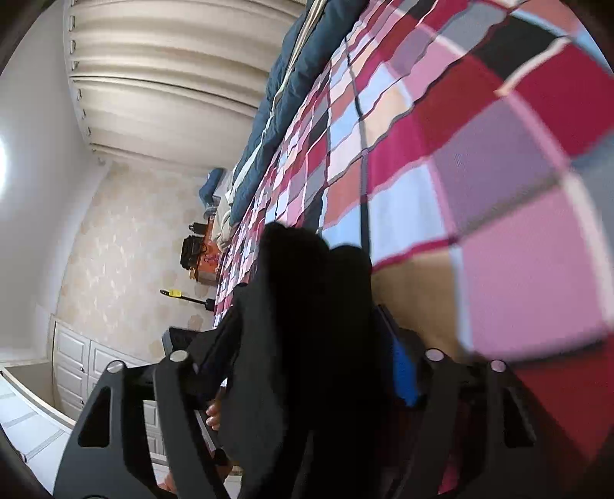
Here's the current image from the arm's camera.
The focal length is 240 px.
From the viewpoint of this photo, the point at (122,197) is 192.9 cm away.
The scene depth at the point at (133,130) is 144.5 cm.
Depth-wise, the point at (157,142) exceeds the point at (347,85) by 133.5 cm.
The estimated depth of the point at (336,128) from the camera is 29.2 cm.
